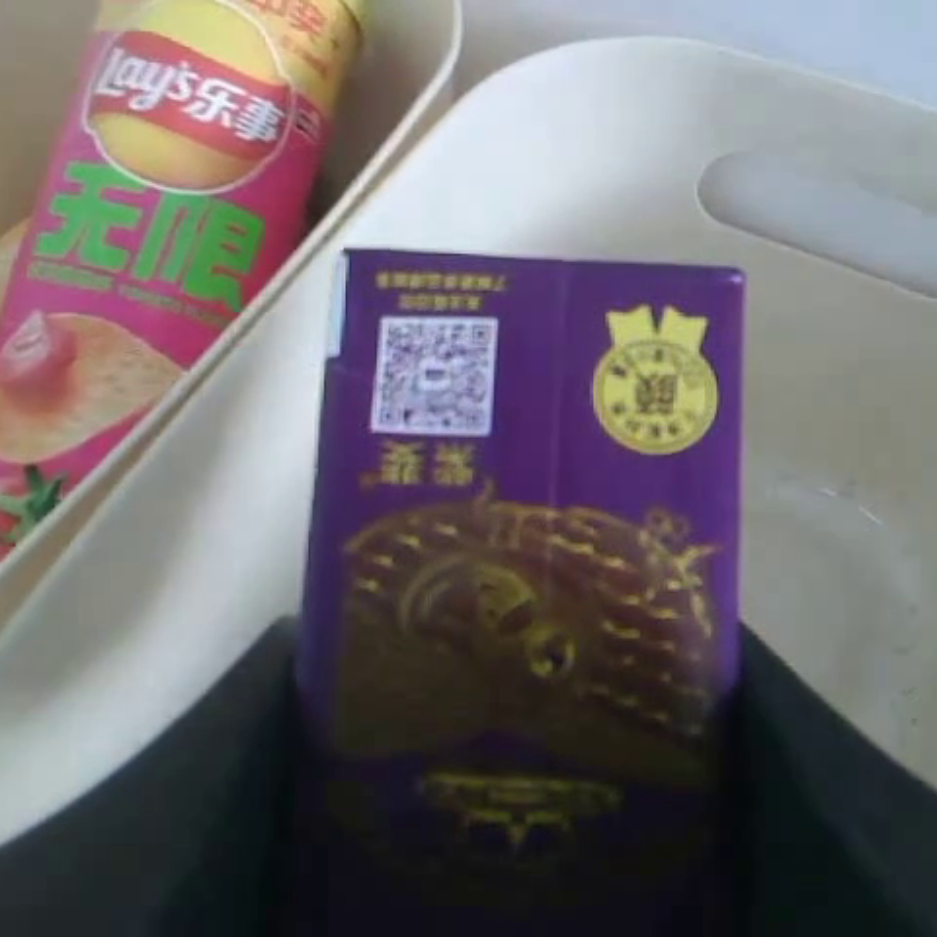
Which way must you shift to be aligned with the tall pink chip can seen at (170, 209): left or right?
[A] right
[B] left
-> [B]
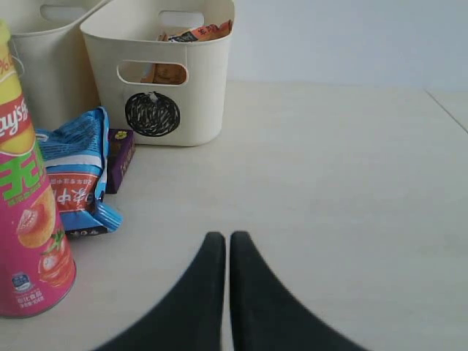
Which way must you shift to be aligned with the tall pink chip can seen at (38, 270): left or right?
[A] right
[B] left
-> [B]
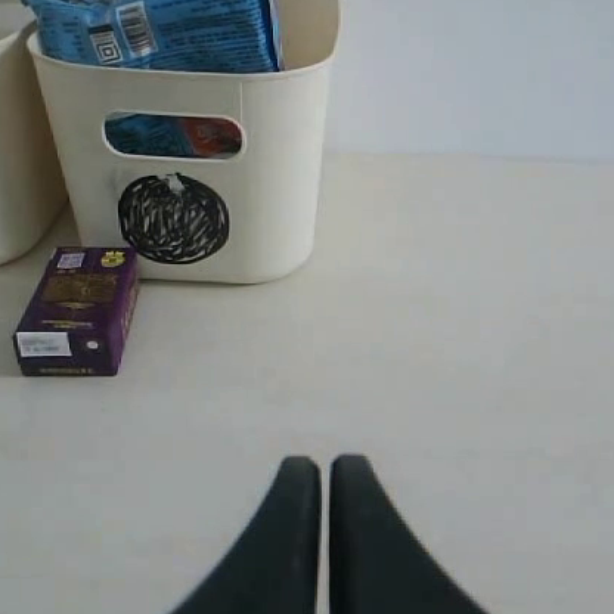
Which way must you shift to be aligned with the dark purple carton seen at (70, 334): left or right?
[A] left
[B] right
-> [A]
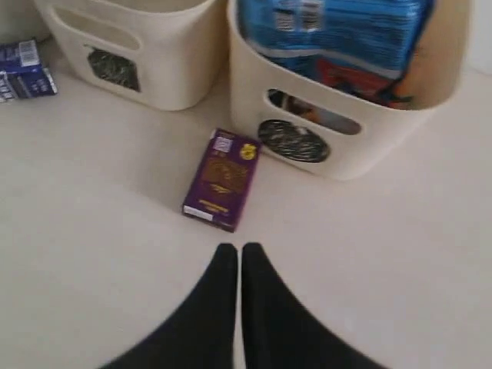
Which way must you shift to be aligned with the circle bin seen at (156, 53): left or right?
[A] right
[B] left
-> [B]
